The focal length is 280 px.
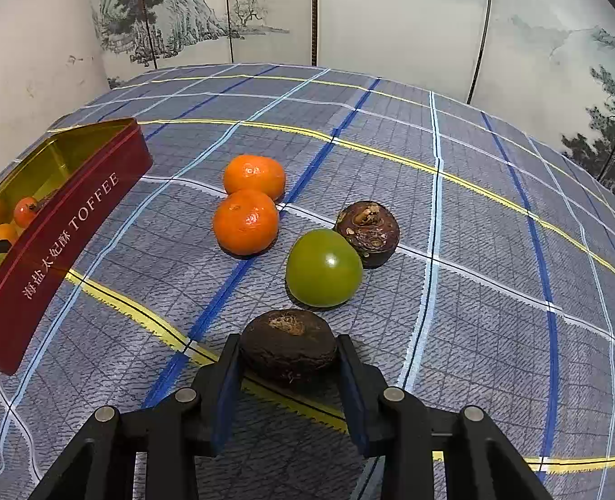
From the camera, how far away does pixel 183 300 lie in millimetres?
134

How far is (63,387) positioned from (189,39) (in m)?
1.43

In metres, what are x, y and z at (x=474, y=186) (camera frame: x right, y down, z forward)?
(0.158, -0.062, 0.224)

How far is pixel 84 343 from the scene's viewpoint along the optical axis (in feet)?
0.36

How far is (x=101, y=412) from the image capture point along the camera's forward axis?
54mm

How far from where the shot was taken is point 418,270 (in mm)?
157

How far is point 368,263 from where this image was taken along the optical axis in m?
0.15

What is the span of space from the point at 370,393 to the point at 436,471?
2.69 inches

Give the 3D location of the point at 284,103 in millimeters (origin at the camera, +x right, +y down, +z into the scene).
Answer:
(-26, -189, 322)

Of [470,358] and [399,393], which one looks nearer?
[399,393]

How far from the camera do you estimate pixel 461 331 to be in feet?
0.43

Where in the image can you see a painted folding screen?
(403, 23)

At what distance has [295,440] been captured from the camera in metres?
0.10

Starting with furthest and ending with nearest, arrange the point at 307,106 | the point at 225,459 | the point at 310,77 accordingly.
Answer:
the point at 310,77 → the point at 307,106 → the point at 225,459

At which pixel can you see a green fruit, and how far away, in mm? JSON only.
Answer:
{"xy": [324, 268], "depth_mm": 120}

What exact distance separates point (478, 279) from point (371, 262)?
0.252 feet

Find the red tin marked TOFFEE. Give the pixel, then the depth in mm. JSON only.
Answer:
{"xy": [59, 244], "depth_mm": 135}

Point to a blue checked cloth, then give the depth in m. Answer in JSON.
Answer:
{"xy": [493, 258], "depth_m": 0.167}

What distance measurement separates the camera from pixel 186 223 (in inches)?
6.96

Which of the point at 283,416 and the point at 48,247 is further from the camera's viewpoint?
the point at 48,247

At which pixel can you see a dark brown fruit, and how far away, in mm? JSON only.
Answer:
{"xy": [288, 344], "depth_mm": 98}

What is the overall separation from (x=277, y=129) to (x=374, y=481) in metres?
0.29
